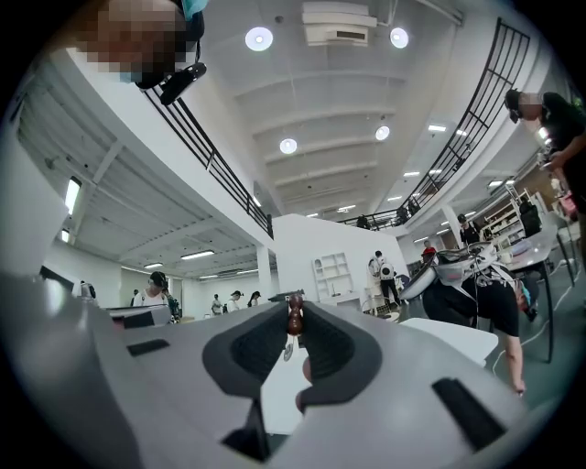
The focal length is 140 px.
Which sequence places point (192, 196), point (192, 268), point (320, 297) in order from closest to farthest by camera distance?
point (192, 196)
point (320, 297)
point (192, 268)

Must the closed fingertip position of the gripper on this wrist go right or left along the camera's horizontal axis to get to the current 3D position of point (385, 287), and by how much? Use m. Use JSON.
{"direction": "right", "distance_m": 2.522}

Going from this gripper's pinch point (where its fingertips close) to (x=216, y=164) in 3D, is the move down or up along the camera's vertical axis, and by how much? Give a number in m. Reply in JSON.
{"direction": "up", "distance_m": 1.475}

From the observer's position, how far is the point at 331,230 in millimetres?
4573

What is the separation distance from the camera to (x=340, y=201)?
367.02 inches

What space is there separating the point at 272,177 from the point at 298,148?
6.524ft

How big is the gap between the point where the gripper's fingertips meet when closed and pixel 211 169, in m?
2.987

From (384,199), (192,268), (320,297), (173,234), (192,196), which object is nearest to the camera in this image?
(192,196)

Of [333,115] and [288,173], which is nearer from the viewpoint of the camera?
[333,115]

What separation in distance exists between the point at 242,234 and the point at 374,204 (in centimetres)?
916.0

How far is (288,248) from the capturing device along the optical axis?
462.8 cm

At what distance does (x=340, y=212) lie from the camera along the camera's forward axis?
10.048 m

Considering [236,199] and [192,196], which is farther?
[236,199]

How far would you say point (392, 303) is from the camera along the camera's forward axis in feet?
10.821

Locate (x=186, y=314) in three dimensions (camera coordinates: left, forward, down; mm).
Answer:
(5515, 5338, 4083)

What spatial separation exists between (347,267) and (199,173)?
13.757ft

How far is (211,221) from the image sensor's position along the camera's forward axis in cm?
251.5

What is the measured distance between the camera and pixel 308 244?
452.8 cm

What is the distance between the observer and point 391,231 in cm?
599.1

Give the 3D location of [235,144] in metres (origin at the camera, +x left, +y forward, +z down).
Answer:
(1.798, 3.561, -2.698)

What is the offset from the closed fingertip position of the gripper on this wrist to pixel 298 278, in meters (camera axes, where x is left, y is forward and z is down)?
(-0.112, 4.089, 1.321)

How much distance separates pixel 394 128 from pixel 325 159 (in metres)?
3.441

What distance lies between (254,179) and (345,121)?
427.3cm

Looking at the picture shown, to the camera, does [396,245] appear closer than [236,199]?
No

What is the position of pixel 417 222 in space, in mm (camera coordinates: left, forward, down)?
(-5331, 4935, -516)

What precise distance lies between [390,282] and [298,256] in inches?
113.22

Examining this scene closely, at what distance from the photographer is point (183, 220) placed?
7.929 ft
